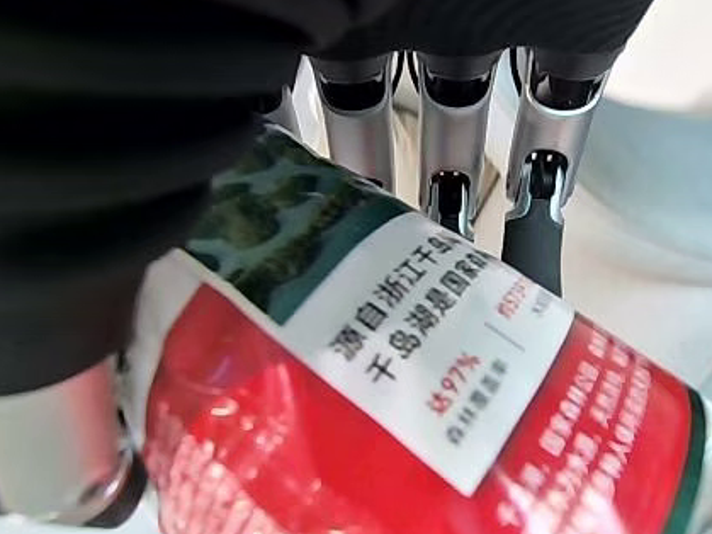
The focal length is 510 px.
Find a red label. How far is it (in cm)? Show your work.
Pixel: (299, 507)
Edge pixels: (147, 443), (678, 489)
Size in pixels = √((678 - 147)² + (489 - 443)²) = 533 px
Real size ≈ 7.4 cm
Depth = focal length × real size / size in pixels = 510 × 7.4 / 533 = 7.1 cm
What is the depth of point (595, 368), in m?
0.078
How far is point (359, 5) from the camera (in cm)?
6.1
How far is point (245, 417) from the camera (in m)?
0.071
